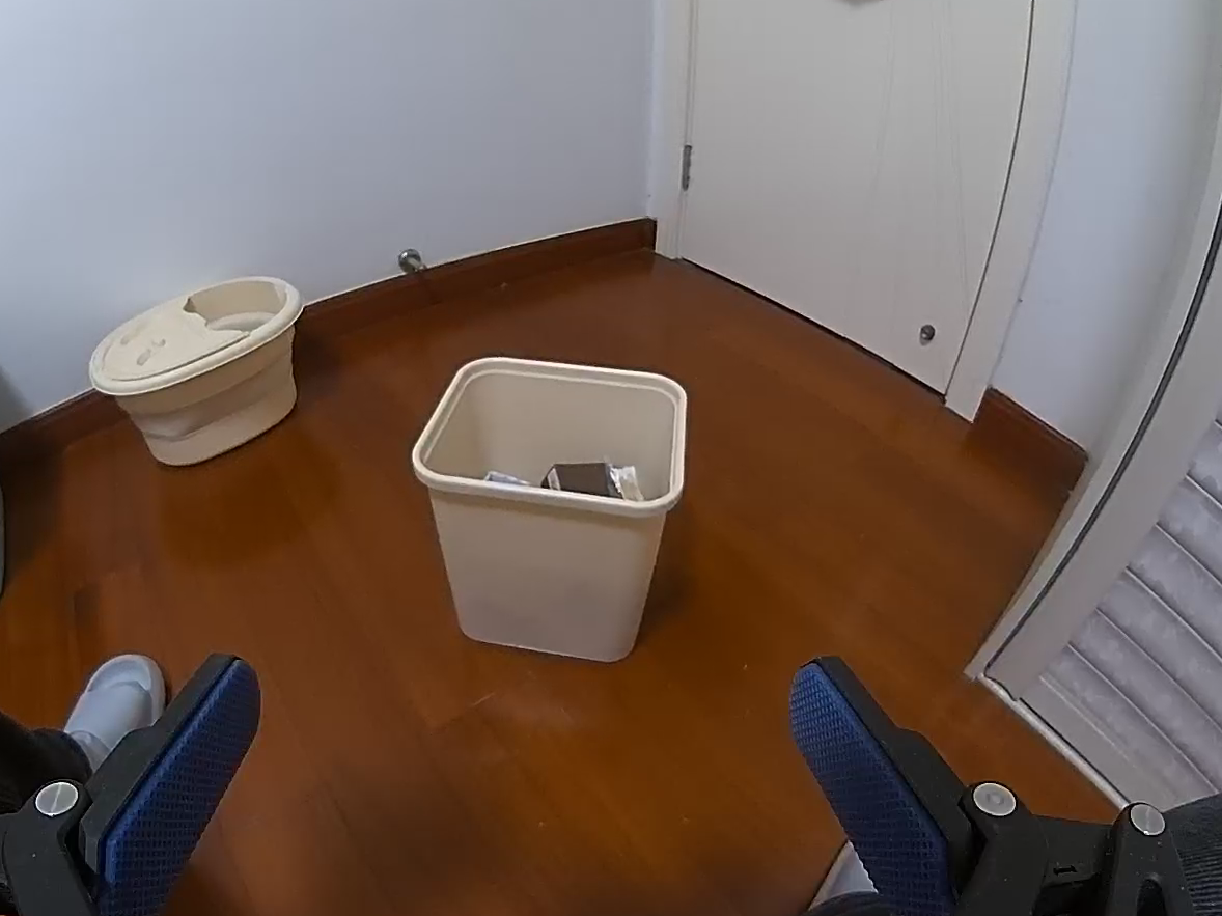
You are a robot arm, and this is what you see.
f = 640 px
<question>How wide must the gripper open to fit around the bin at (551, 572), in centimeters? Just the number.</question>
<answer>22.1</answer>
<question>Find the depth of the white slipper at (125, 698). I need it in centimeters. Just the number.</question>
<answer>61.9</answer>
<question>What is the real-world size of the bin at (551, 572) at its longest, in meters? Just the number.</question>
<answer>0.340</answer>
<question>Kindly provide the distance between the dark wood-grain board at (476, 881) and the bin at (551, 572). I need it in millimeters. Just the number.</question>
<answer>330</answer>
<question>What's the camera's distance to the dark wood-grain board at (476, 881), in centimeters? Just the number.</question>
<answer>54.2</answer>
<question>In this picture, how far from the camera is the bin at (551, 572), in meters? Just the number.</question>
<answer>0.645</answer>
